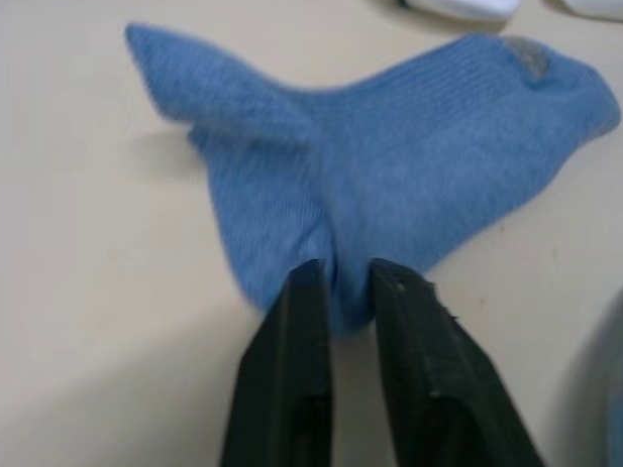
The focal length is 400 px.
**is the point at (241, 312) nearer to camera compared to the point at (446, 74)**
Yes.

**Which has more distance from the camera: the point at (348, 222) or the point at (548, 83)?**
The point at (548, 83).

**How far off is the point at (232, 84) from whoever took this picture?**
0.101 m.

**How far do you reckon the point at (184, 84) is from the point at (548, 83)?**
0.144 m.

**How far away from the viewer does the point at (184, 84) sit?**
0.097 m.

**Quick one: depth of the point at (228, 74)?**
0.101 m.

